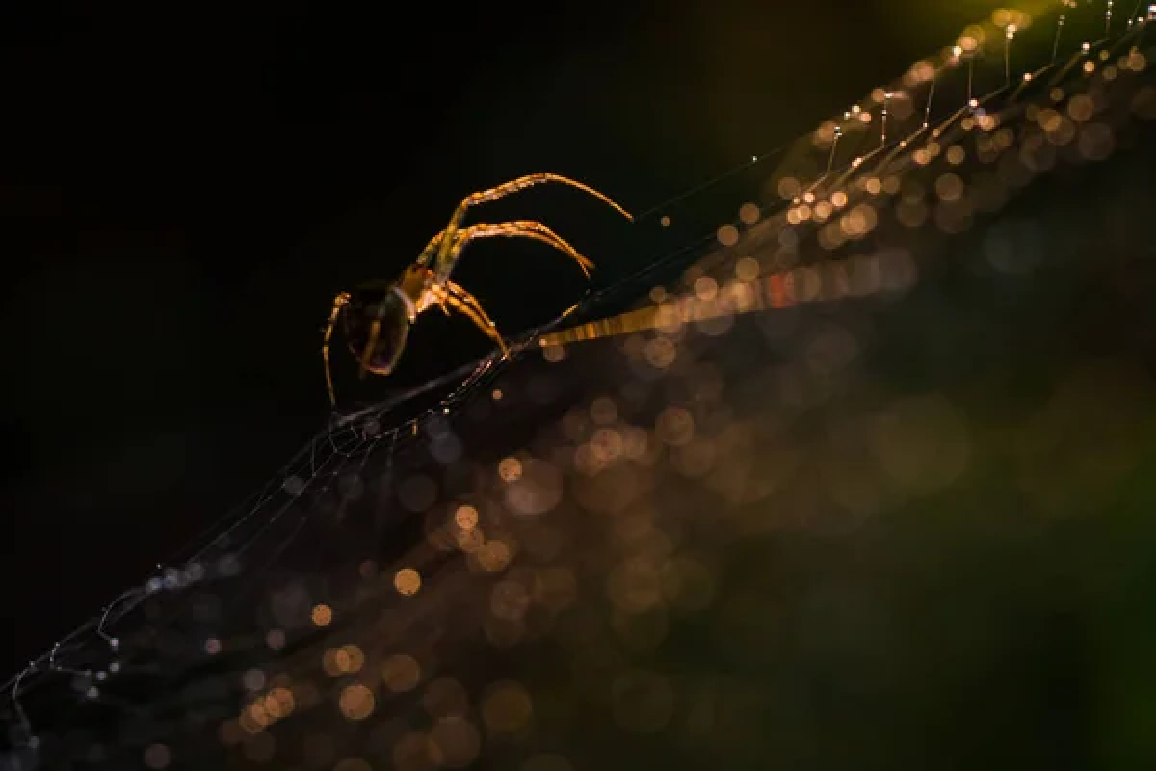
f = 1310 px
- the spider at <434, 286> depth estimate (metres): 0.06
